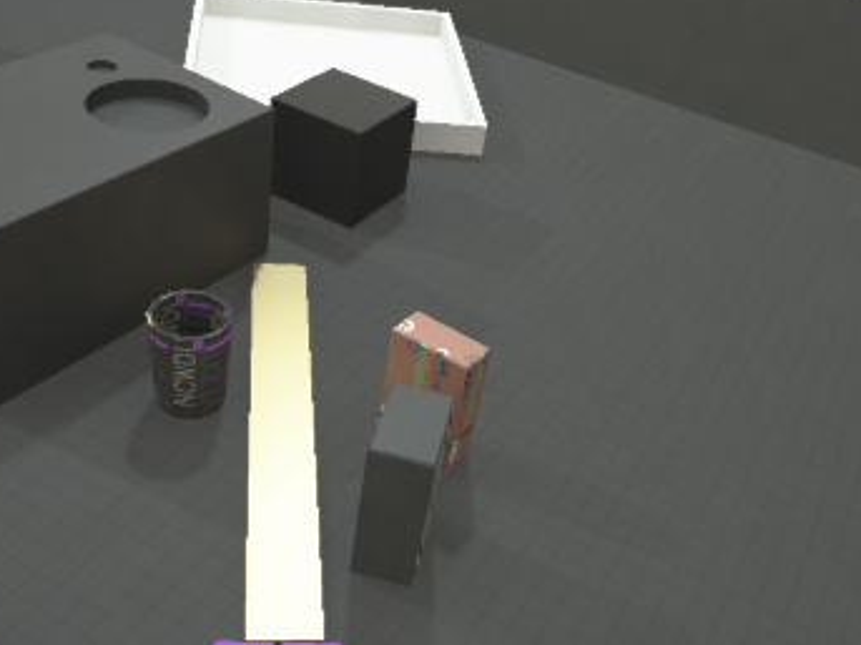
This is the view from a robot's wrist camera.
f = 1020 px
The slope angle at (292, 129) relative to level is 90°.
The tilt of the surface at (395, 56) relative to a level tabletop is 0°.
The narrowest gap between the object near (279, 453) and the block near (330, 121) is 4.5 centimetres.
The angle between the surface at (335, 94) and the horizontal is 0°.
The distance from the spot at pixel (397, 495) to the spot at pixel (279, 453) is 7.6 centimetres.
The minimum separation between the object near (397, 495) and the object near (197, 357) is 7.1 centimetres.
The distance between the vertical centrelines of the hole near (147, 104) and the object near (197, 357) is 10.1 centimetres.
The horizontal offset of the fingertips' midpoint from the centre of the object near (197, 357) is 23.7 centimetres.
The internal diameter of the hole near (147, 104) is 5.0 centimetres.
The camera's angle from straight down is 54°.
